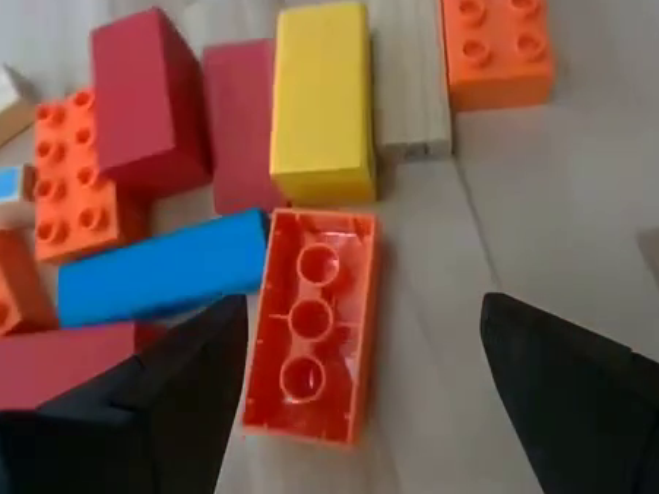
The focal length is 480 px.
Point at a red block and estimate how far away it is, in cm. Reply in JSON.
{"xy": [151, 142], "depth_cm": 15.4}
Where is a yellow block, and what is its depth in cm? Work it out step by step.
Pixel: (320, 136)
Endpoints: (273, 106), (370, 102)
Apparent size = √((370 − 273)² + (106 − 102)²) = 97 px
True size ≈ 3.0 cm
Depth = focal length × true size ÷ apparent size = 480 × 3.0 ÷ 97 = 14.8 cm
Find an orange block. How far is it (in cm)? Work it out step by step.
Pixel: (498, 50)
Endpoints: (444, 40), (546, 31)
Apparent size = √((546 − 444)² + (40 − 31)²) = 102 px
True size ≈ 3.1 cm
Depth = focal length × true size ÷ apparent size = 480 × 3.1 ÷ 102 = 14.6 cm
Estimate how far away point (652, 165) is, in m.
0.147
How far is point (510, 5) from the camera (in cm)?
14.9
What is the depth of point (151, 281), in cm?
15.4
